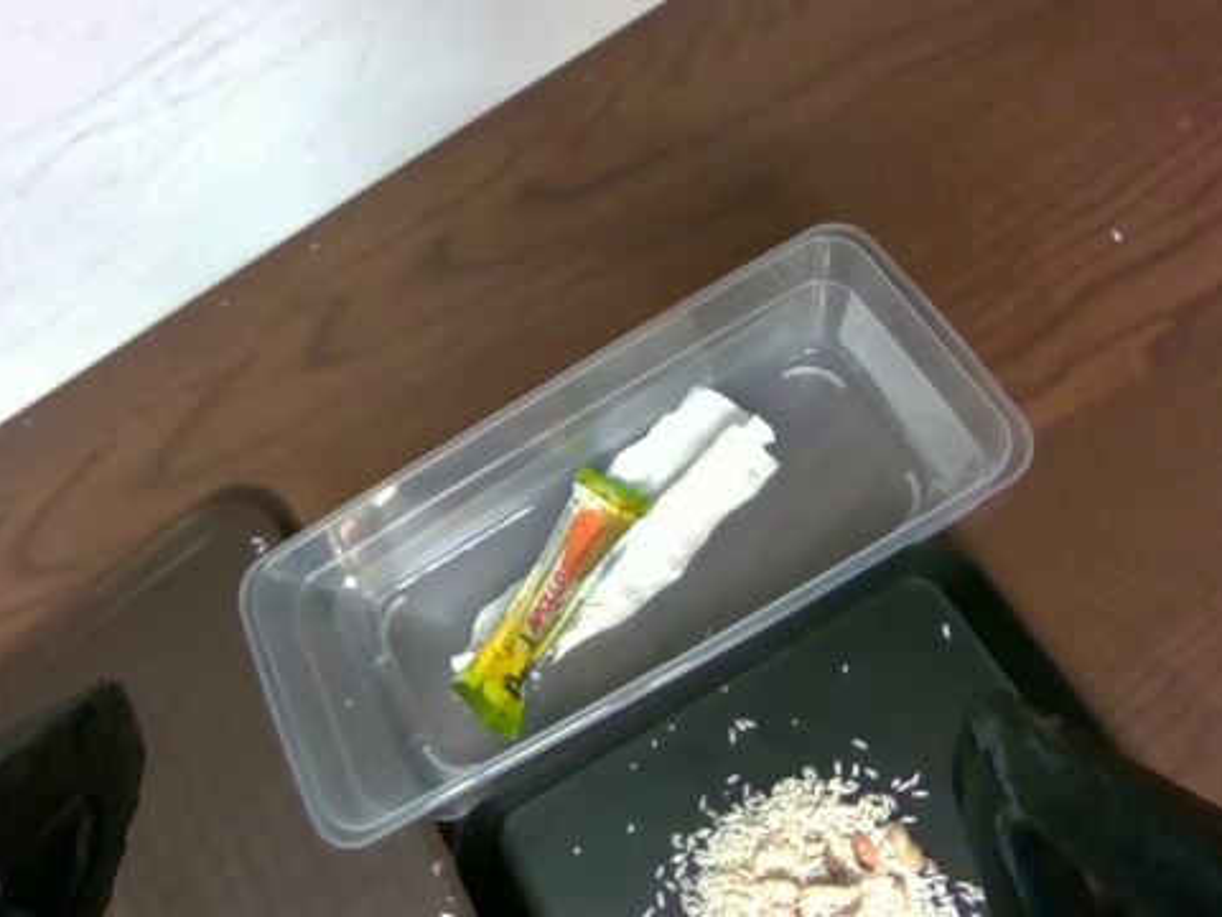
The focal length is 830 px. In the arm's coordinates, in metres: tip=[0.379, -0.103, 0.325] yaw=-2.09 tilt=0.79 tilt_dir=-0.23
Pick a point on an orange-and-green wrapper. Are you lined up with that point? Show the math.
Orange-and-green wrapper: pixel (604, 510)
Where the gripper would land if it went straight down: (727, 736)
Gap right in the image ≈ -0.053 m
Gap up in the image ≈ 0.110 m
Image right, in the arm's axes = (cos(yaw), sin(yaw)) = (cos(-2.09), sin(-2.09)) = (-0.496, -0.868)
Image up, in the arm's axes = (-sin(yaw), cos(yaw)) = (0.868, -0.496)
Move = gap right × image right + gap up × image up = -0.053 × (-0.496, -0.868) + 0.110 × (0.868, -0.496) = (0.122, -0.009) m
New position = tip + move = (0.379, -0.103) + (0.122, -0.009) = (0.501, -0.112) m
Distance to move = √(0.122² + (-0.009)²) = 0.122 m
Lined up (within 0.02 m)? 0.122 ≥ 0.02, so no
